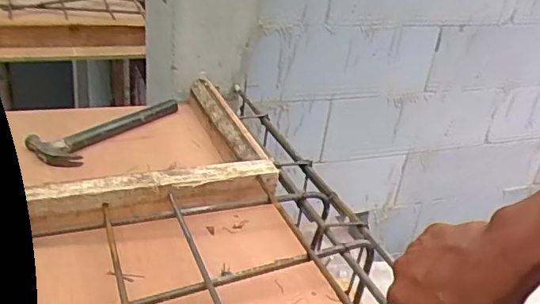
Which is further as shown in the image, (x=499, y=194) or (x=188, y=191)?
(x=499, y=194)

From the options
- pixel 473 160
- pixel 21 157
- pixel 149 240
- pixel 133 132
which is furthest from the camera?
pixel 473 160

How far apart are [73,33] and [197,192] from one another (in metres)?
0.980

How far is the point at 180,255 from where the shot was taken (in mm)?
748

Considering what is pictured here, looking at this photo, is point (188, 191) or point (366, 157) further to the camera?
point (366, 157)

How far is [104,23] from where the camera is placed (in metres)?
1.720

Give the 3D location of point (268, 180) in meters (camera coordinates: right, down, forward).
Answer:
(-0.003, 0.046, 0.856)

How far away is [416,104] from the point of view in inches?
66.96

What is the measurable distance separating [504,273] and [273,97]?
119.7 cm

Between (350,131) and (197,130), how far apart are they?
2.267 ft

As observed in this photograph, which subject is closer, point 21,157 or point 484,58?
point 21,157

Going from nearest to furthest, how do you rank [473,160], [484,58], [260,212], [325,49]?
1. [260,212]
2. [325,49]
3. [484,58]
4. [473,160]

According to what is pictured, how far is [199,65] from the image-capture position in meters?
1.208

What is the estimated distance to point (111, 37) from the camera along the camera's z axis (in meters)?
1.591

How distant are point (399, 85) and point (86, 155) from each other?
101.3 centimetres

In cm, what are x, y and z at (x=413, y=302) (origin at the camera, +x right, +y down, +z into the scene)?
(11.0, 11.5, 41.3)

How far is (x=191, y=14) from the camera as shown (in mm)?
1166

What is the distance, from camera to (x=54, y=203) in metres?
0.739

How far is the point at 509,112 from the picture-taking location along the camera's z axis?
190.2 centimetres

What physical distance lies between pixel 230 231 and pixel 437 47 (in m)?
1.070

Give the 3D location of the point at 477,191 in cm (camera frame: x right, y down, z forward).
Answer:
(78.6, 14.8, 205.1)

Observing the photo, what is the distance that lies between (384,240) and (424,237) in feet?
5.114

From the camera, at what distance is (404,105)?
1.689m
